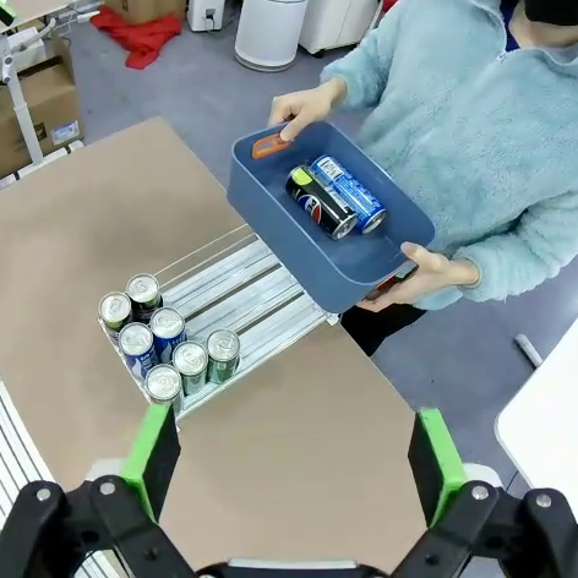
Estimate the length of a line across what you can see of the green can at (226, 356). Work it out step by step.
Actual span: about 4.5 cm
Opposite edges: (208, 356), (239, 356)
Span in the image = 239 - 208 = 31 px
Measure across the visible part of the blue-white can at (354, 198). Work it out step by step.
Actual span: about 13.7 cm
Opposite edges: (321, 157), (377, 225)
Span in the image = sqrt((377 - 321)^2 + (225 - 157)^2) = 88 px
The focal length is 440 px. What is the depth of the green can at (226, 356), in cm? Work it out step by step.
Depth = focal length * actual span / span in the image = 440 * 4.5 / 31 = 63.9 cm
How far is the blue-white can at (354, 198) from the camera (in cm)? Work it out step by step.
Depth = focal length * actual span / span in the image = 440 * 13.7 / 88 = 68.5 cm
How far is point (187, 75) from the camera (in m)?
2.417
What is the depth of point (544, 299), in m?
2.178
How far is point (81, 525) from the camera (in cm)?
8.7
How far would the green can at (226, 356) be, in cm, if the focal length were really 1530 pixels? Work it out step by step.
Depth = focal length * actual span / span in the image = 1530 * 4.5 / 31 = 222.1 cm
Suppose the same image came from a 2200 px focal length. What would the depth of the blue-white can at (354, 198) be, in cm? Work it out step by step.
Depth = focal length * actual span / span in the image = 2200 * 13.7 / 88 = 342.5 cm
